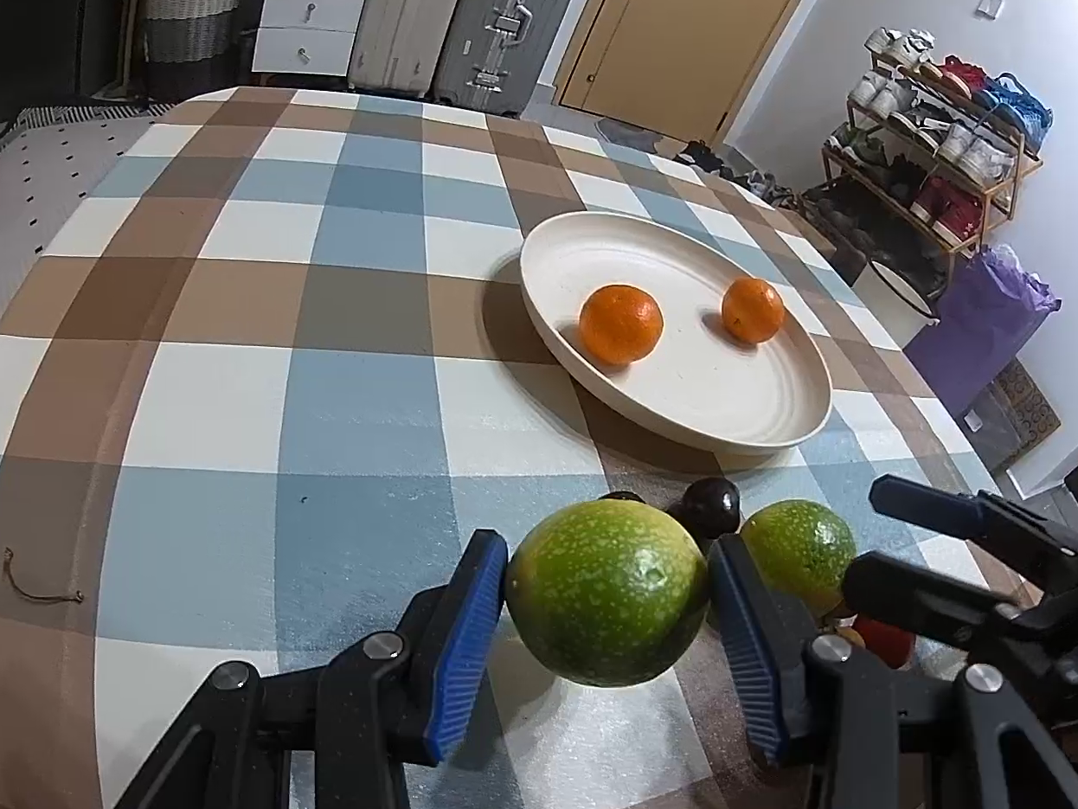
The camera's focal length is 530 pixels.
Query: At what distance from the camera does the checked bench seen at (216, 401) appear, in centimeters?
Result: Looks like 16.4 cm.
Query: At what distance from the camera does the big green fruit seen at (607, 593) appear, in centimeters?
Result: Looks like 10.3 cm.
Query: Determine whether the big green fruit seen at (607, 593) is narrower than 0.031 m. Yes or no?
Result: no
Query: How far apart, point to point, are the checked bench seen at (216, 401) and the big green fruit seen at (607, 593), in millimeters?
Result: 166 mm
